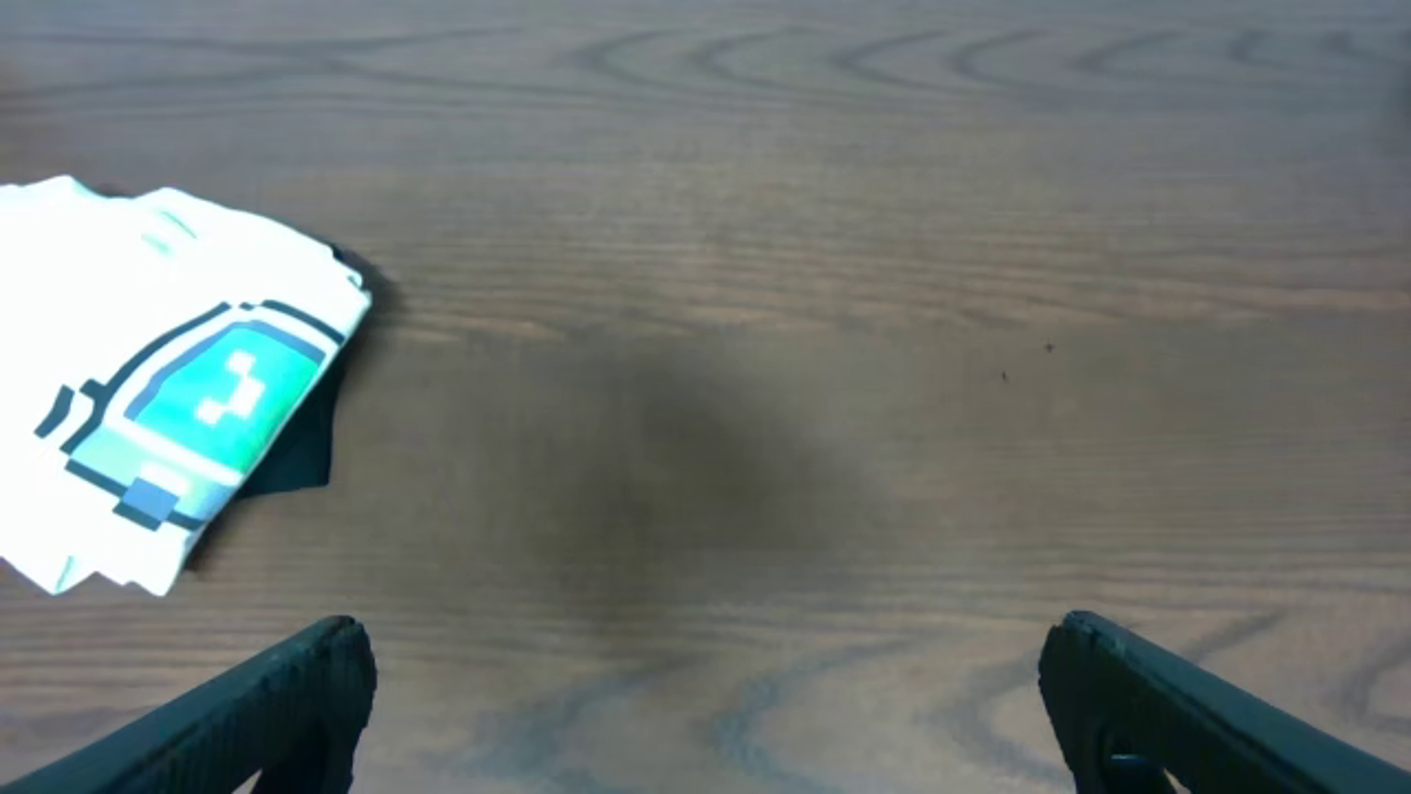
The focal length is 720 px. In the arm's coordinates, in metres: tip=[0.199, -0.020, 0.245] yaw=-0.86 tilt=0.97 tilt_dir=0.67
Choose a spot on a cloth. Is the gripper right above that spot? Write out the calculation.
Cloth: at (184, 312)
Going straight down, the gripper lands at: (671, 754)
Error right in the picture ≈ -0.235 m
Error up in the picture ≈ 0.178 m
Picture right, in the arm's axes = (cos(yaw), sin(yaw)) = (cos(-0.86), sin(-0.86)) = (0.652, -0.758)
Picture up, in the arm's axes = (-sin(yaw), cos(yaw)) = (0.758, 0.652)
Move = error right · picture right + error up · picture up = -0.235 · (0.652, -0.758) + 0.178 · (0.758, 0.652) = (-0.018, 0.294) m
Target = tip + move = (0.199, -0.020) + (-0.018, 0.294) = (0.181, 0.274) m
Length of the move = √((-0.018)² + 0.294²) = 0.295 m
Lined up (within 0.02 m)? 0.295 ≥ 0.02, so no
